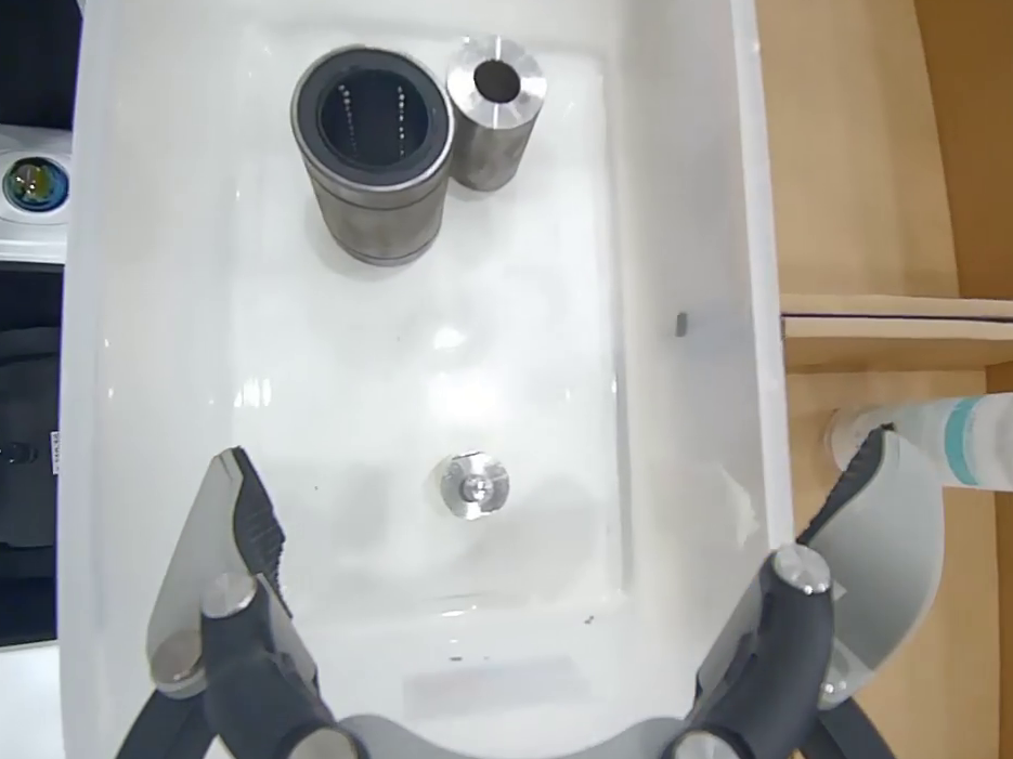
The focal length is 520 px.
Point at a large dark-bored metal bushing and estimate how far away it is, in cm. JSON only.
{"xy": [369, 116], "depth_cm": 18.4}
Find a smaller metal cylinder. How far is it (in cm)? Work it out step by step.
Position in the image: (495, 84)
Endpoints: (463, 184), (511, 41)
Size in pixels = sqrt((511 - 463)^2 + (184 - 41)^2) = 151 px
Physical size: about 5.9 cm
Depth = focal length * physical size / size in pixels = 520 * 5.9 / 151 = 20.3 cm
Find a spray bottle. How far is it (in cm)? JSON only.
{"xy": [1001, 442], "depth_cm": 18.8}
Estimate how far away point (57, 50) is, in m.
0.365
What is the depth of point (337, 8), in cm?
22.3
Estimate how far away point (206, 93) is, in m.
0.215
